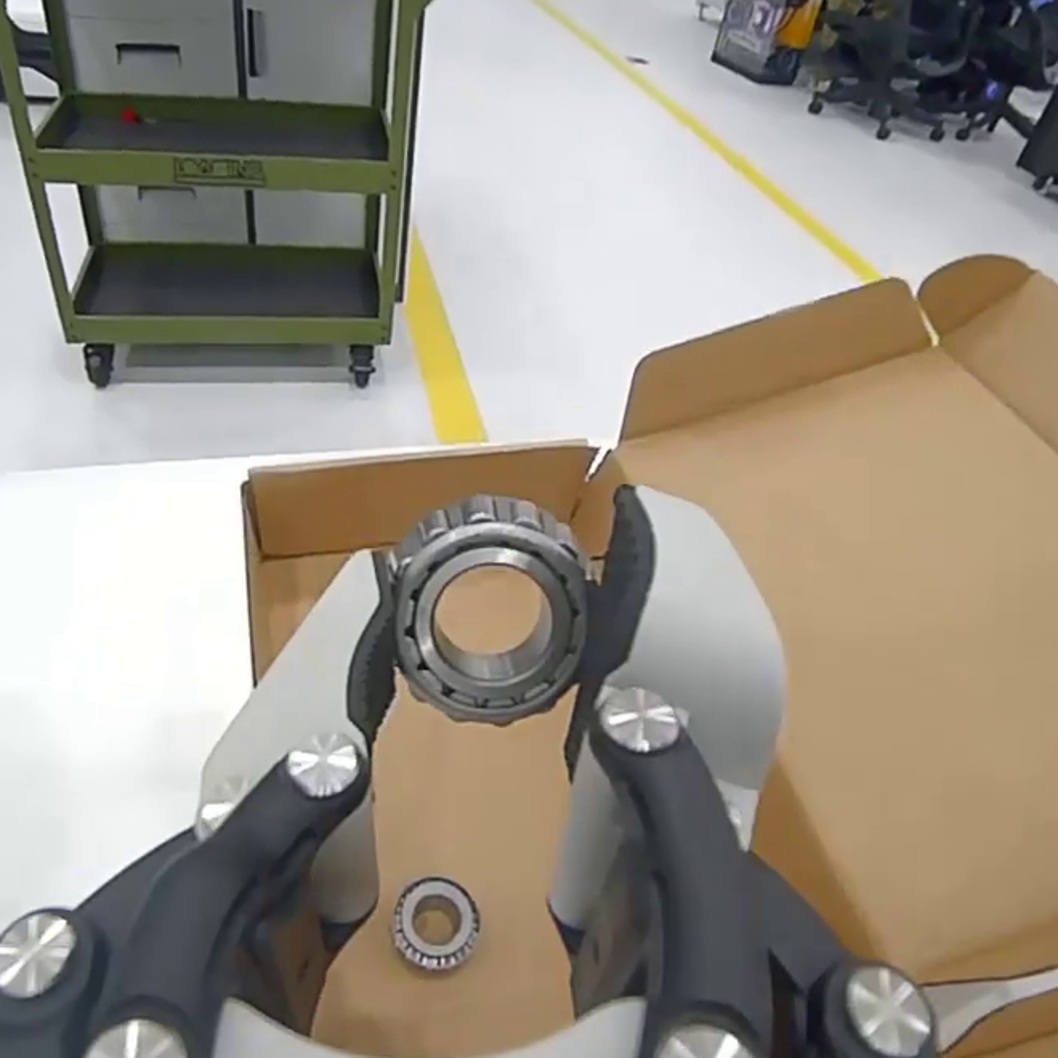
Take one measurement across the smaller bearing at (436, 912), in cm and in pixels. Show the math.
Actual span: about 3.8 cm
Edge pixels: (436, 876), (436, 973)
Span in the image = 973 - 876 = 97 px
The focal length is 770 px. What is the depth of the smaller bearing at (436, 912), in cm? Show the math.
Depth = focal length * actual span / span in the image = 770 * 3.8 / 97 = 30.2 cm
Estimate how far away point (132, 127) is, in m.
1.34
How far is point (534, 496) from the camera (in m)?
0.48
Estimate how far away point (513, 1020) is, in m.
0.31
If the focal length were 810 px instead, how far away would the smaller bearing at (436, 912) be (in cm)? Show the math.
Depth = focal length * actual span / span in the image = 810 * 3.8 / 97 = 31.7 cm
